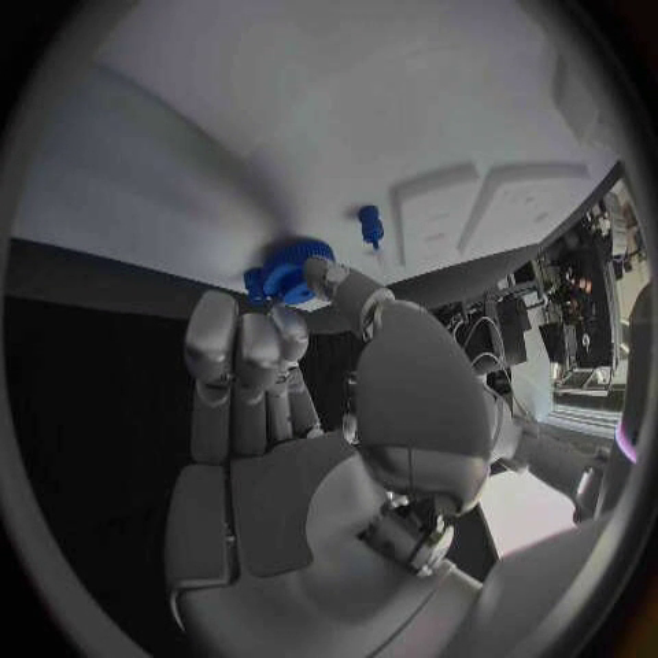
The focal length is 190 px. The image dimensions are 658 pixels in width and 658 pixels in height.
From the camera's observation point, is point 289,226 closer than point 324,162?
No

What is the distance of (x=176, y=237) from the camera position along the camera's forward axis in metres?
0.09

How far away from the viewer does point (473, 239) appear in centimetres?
14.1

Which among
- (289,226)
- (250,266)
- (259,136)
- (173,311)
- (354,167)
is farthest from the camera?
(173,311)

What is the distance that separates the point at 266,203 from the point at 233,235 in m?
0.03

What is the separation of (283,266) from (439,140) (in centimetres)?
11.1

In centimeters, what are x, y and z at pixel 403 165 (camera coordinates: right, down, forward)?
(4.0, -6.5, 7.4)

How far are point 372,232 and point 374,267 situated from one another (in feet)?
0.31

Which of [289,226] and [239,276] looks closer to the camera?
[289,226]

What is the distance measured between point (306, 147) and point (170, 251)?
103 mm

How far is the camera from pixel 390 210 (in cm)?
10.6

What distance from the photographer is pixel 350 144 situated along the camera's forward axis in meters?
0.06

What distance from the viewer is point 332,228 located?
0.389ft

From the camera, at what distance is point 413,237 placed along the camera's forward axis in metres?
0.13

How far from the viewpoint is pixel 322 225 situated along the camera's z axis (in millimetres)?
114

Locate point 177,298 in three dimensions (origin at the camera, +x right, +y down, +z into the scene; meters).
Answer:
(-0.165, -0.027, 0.168)

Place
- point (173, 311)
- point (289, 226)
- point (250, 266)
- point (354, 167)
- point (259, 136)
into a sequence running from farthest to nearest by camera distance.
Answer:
1. point (173, 311)
2. point (250, 266)
3. point (289, 226)
4. point (354, 167)
5. point (259, 136)

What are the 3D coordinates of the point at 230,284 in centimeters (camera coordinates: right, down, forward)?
(-9.0, -3.4, 16.3)

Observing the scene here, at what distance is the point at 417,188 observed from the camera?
0.274 feet

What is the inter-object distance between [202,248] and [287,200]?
0.216 ft

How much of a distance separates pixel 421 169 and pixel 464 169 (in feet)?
0.09

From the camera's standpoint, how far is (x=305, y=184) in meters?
0.08

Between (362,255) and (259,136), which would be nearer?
(259,136)
